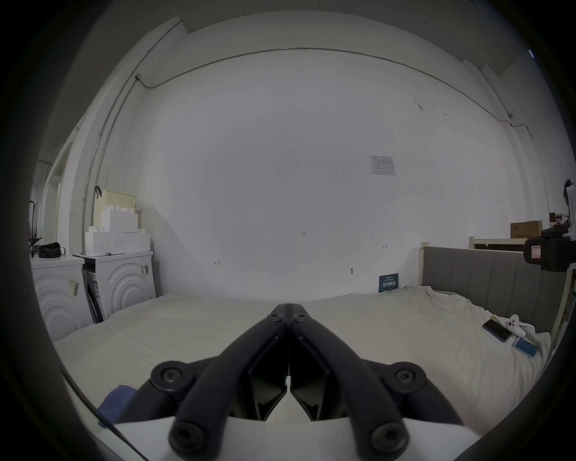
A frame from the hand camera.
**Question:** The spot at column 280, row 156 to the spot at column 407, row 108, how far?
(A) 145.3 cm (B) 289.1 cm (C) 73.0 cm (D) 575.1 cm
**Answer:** A

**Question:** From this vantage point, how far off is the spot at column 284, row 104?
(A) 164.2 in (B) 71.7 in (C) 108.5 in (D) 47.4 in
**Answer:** D

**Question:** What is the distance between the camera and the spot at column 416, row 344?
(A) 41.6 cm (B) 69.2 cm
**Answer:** A

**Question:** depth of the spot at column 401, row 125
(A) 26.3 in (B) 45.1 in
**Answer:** B

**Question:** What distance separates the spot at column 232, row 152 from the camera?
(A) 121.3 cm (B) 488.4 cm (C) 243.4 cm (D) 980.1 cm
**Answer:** A

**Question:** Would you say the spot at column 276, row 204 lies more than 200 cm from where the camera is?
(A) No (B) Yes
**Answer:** A

